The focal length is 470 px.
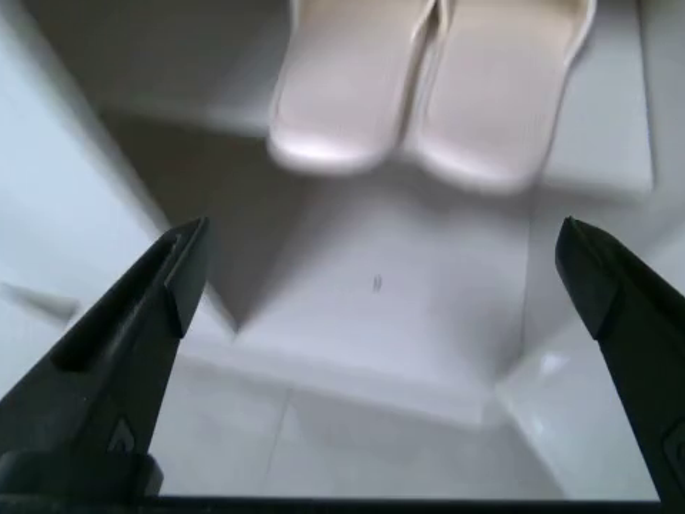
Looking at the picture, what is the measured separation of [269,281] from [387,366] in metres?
0.138

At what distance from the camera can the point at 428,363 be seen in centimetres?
40.8

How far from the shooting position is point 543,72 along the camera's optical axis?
0.808 feet

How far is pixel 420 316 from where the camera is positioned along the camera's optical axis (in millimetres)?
427

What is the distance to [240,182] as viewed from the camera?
0.502 meters

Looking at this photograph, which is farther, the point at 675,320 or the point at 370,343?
the point at 370,343

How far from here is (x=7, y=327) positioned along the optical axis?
61.2 centimetres

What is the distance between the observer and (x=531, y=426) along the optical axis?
13.76 inches

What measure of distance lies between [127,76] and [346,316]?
0.851 ft

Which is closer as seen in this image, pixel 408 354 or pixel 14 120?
pixel 14 120

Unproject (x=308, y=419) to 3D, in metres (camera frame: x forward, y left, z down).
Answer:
(0.540, 0.039, 0.188)

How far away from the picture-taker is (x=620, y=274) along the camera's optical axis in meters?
0.099

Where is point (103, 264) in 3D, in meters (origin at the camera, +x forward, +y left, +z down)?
(0.355, 0.181, 0.006)

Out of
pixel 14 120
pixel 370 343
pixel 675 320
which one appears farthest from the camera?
pixel 370 343

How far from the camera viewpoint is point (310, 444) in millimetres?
528

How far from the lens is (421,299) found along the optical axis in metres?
0.434

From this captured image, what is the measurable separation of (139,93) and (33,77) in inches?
3.54

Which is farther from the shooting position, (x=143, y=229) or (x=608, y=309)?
(x=143, y=229)

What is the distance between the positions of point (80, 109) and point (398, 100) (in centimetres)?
14.9

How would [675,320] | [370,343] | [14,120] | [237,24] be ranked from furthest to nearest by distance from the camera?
[370,343]
[237,24]
[14,120]
[675,320]

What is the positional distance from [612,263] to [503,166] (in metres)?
0.127

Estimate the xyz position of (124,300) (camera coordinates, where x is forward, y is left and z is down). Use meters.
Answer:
(0.097, 0.045, 0.009)
